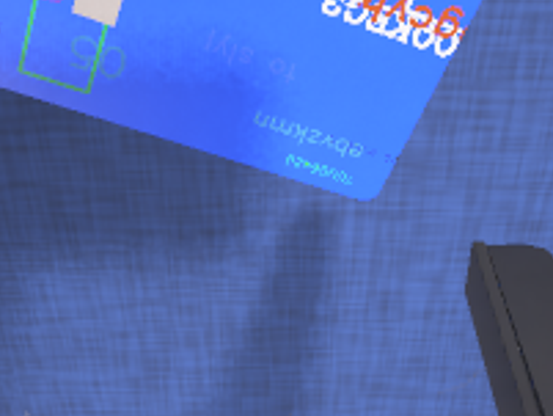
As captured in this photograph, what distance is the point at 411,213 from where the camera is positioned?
167mm

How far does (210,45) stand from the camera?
145mm

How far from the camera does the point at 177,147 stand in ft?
0.52

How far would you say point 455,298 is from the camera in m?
0.18
